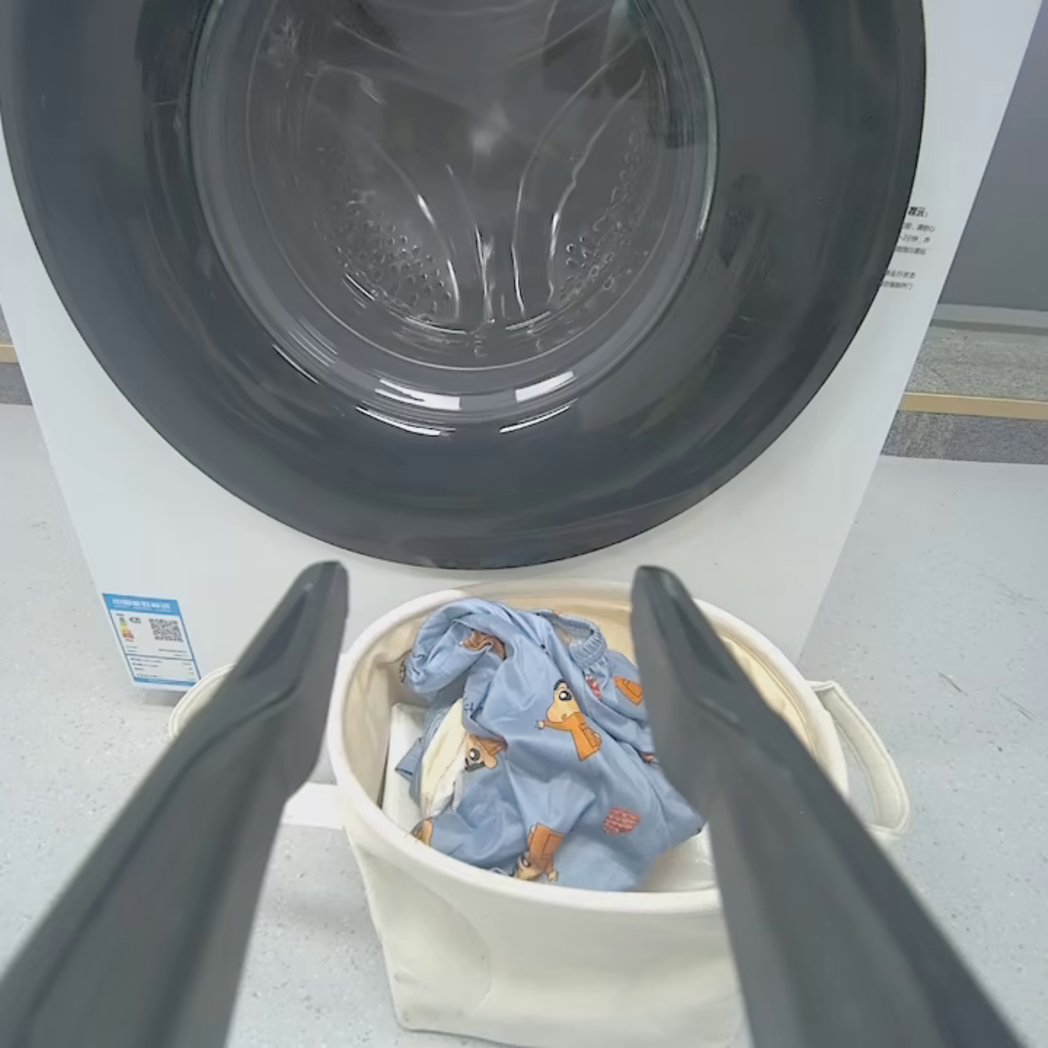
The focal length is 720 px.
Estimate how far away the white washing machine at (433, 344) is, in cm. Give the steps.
Physical size ≈ 60.4 cm
Edges: (16, 344), (919, 344)
Size in pixels = 919 − 16 = 903 px
Distance = focal length × physical size / size in pixels = 720 × 60.4 / 903 = 48.2 cm
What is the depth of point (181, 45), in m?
0.38
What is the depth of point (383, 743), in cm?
51.0
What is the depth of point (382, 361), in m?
0.50
